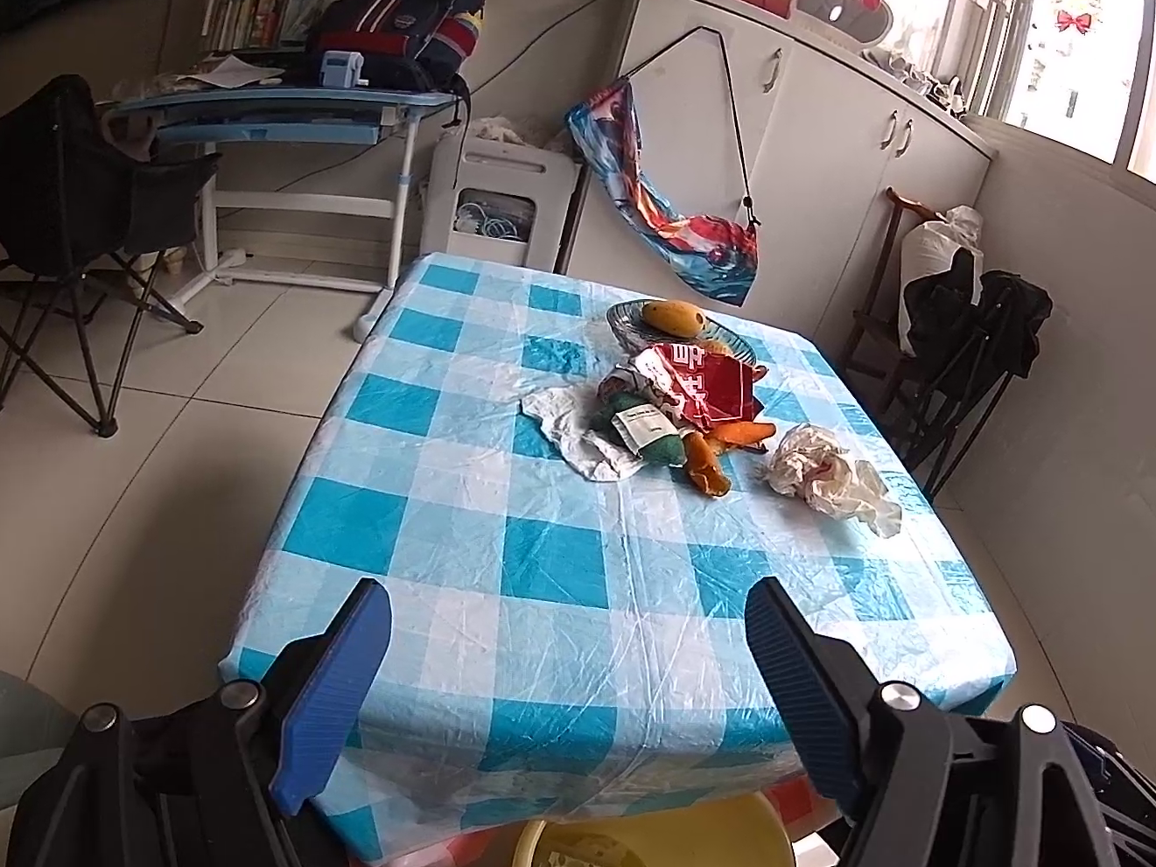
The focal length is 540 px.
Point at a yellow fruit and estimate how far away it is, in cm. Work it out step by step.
Position in the image: (675, 317)
Opposite edges: (641, 309), (703, 326)
Span in pixels = sqrt((703 - 641)**2 + (326 - 309)**2) = 64 px
Real span ~ 6.6 cm
Distance = focal length * real span / span in pixels = 540 * 6.6 / 64 = 55.7 cm
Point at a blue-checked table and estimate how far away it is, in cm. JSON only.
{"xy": [569, 558], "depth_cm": 28.3}
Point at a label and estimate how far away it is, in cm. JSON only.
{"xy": [644, 430], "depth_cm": 35.5}
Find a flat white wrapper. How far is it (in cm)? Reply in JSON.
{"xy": [573, 435], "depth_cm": 36.6}
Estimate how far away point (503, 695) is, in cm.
20.9
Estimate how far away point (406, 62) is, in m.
0.824
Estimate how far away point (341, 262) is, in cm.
146.7
